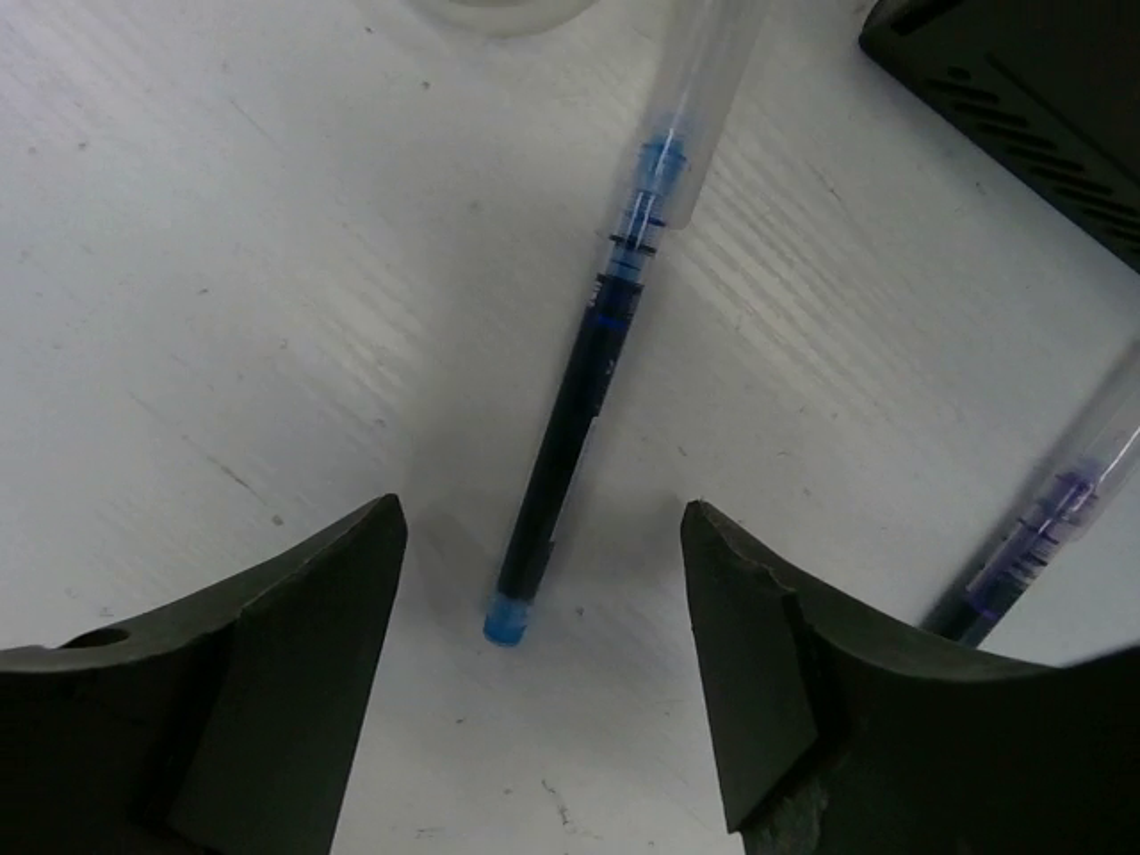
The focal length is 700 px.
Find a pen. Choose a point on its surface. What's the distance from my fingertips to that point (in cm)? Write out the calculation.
Where the fingertips would meet: at (541, 515), depth: about 14.9 cm
Pen: at (1094, 471), depth: about 14.9 cm
Forward = object depth - fingertip depth = 14.9 - 14.9 = 0.0 cm
Right of the fingertips: about 12.0 cm
Down from the fingertips: about -0.9 cm
Distance = sqrt(forward^2 + right^2 + down^2) = sqrt(0.0^2 + 12.0^2 + (-0.9)^2) = 12.0 cm
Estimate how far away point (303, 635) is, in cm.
9.6
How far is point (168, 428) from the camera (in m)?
0.15
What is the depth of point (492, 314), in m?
0.14
